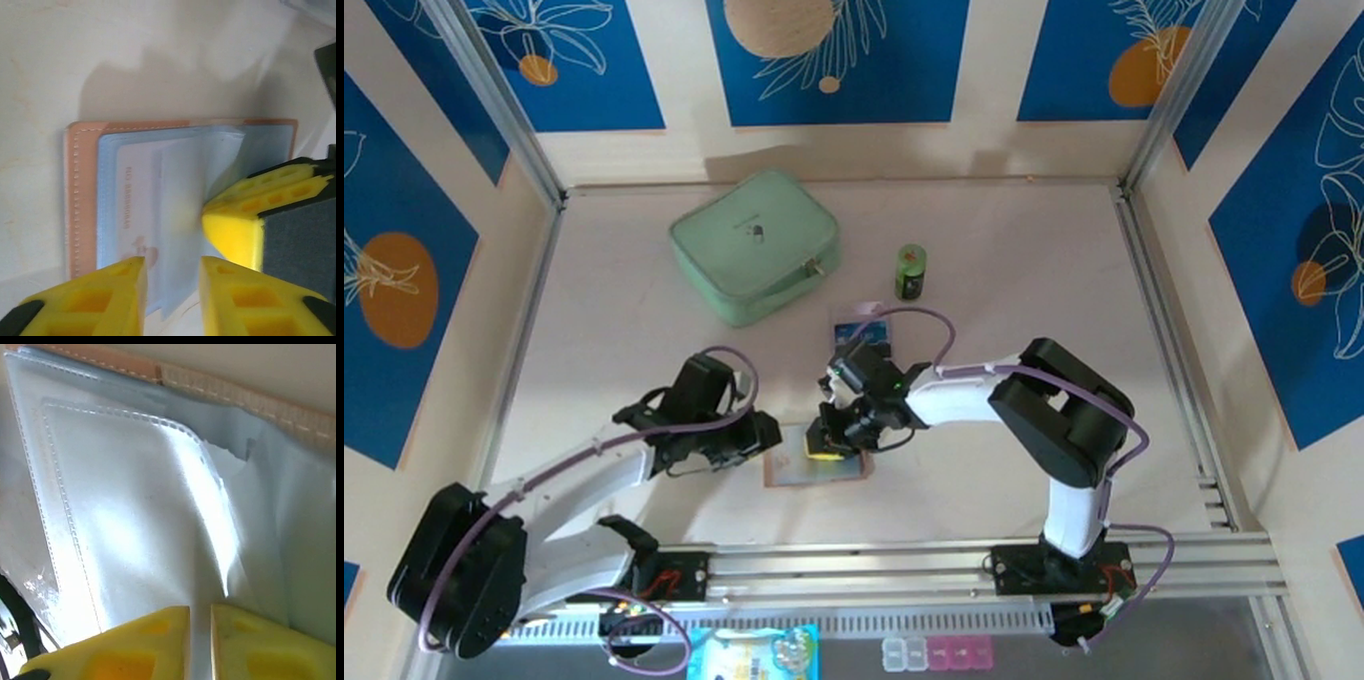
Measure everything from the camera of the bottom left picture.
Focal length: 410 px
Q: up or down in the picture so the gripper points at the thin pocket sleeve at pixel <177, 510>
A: Go up.
